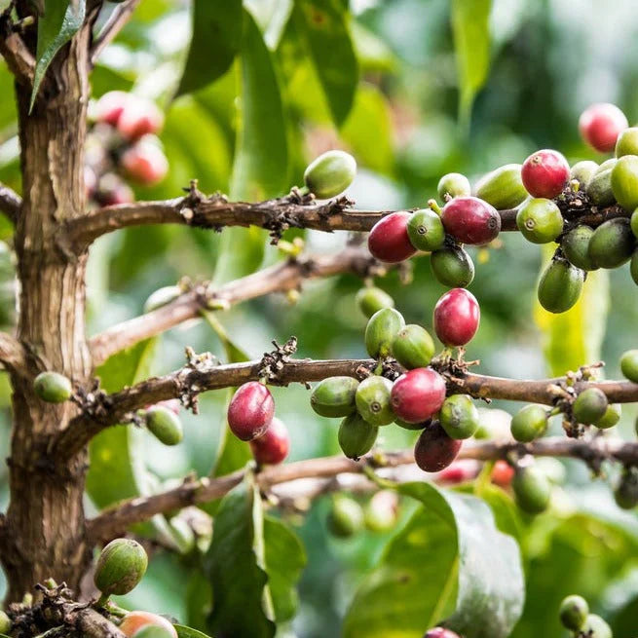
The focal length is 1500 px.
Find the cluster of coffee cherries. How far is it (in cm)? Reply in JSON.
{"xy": [123, 147], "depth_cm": 59.2}
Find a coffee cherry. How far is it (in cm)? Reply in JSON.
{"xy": [120, 567], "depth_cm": 36.9}
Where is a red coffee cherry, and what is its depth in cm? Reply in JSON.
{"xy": [250, 411], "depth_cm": 36.7}
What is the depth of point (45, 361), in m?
0.43
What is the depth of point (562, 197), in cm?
36.3
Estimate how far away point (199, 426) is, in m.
0.79
